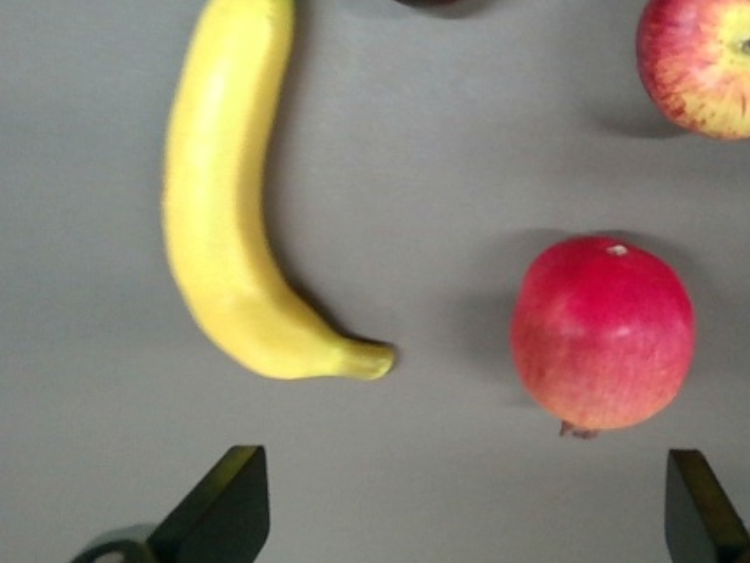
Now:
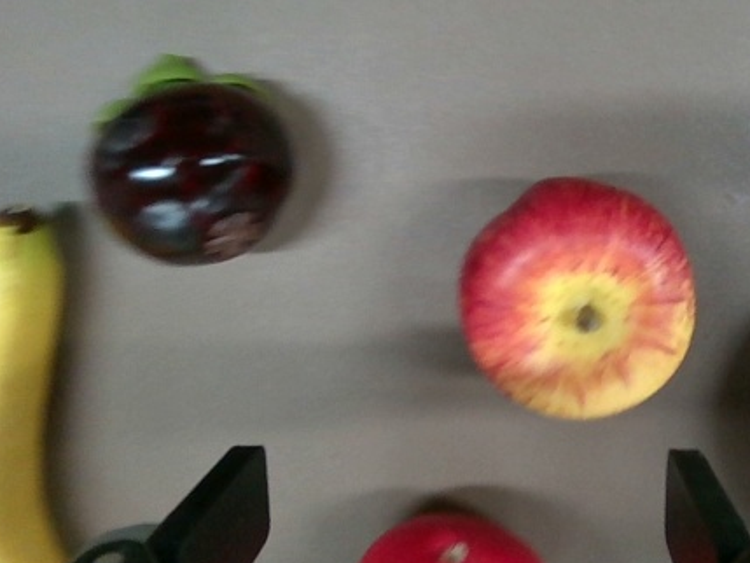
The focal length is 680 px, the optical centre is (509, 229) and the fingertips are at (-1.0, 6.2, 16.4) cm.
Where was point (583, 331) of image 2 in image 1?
[749, 54]
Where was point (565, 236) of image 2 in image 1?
out of view
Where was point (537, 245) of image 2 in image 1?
out of view
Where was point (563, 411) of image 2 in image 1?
[726, 119]
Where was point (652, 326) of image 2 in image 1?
out of view
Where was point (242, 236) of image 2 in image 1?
out of view
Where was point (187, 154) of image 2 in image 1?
out of view
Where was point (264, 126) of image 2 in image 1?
out of view
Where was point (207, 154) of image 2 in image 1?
out of view
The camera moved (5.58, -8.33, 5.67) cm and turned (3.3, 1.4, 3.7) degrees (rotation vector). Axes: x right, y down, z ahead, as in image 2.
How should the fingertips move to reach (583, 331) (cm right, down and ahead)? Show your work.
Same point in image 1: (749, 54)
Lens distortion: small
Corrected for the turn = (749, 54) rotated by (-3.3, -1.4, -3.7) degrees = (717, 82)
Parallax in y = 82 - 331 = -249 px
Pixels from centre = 82 - 229 = -147 px
Depth = (focal length * move down - pixels from centre * move ahead) / parallax = (680 * (-8.33) - (-147) * 5.67) / (-249) = (-5664.4 - (-833.49)) / (-249) = -4830.91 / (-249) = 19.4 cm
Right of the camera = (x - centre x) * depth / focal length = (583 - 509) * 19.4 / 680 = 2.1 cm
Down from the camera = (y - centre y) * depth / focal length = (331 - 229) * 19.4 / 680 = 2.9 cm
From the fingertips = (right, down, depth) - fingertips = (2.1, 2.9, 19.4) - (-1.0, 6.2, 16.4) = (3.1, -3.3, 3.0) cm
Between the fingers? no
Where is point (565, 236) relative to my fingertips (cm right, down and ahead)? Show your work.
Same point in image 1: out of view, so can't triangulate
Estimated depth: about 18.7 cm
Right of the camera = (x - centre x) * depth / focal length = (565 - 509) * 18.7 / 680 = 1.5 cm
Down from the camera = (y - centre y) * depth / focal length = (236 - 229) * 18.7 / 680 = 0.2 cm
From the fingertips = (right, down, depth) - fingertips = (1.5, 0.2, 18.7) - (-1.0, 6.2, 16.4) = (2.5, -6.0, 2.3) cm
Between the fingers? no
